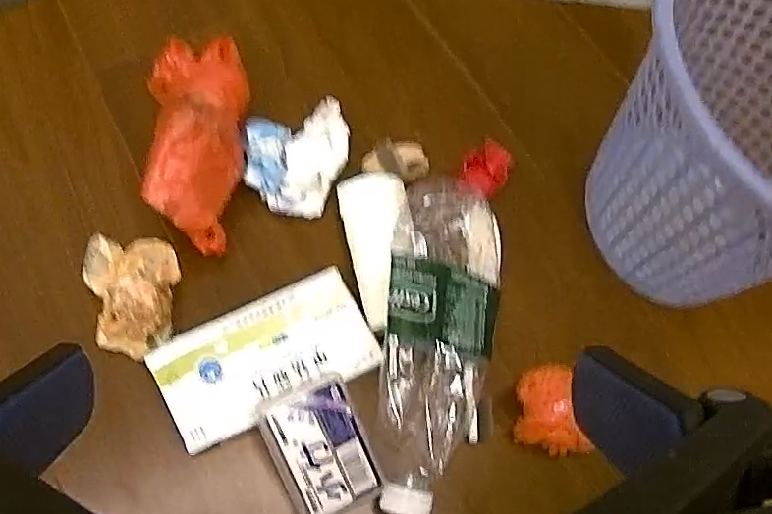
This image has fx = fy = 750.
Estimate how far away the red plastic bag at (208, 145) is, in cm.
47.7
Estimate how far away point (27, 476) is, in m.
0.075
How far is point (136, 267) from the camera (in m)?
0.440
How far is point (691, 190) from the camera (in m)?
0.396
